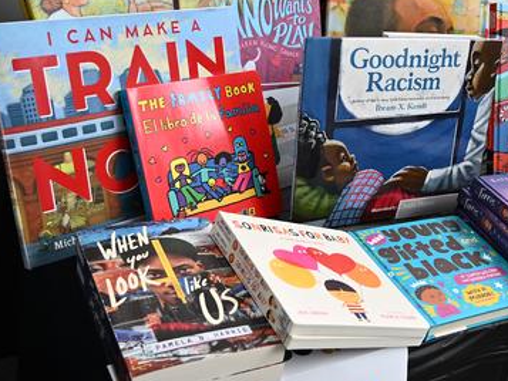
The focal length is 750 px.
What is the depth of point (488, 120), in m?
0.89
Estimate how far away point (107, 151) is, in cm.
72.5
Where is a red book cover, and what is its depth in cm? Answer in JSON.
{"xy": [204, 147], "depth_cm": 74.6}
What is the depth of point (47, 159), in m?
0.69
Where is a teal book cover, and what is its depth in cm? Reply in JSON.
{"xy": [448, 273], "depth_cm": 74.9}
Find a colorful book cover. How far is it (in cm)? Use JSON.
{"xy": [86, 111], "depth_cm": 70.6}
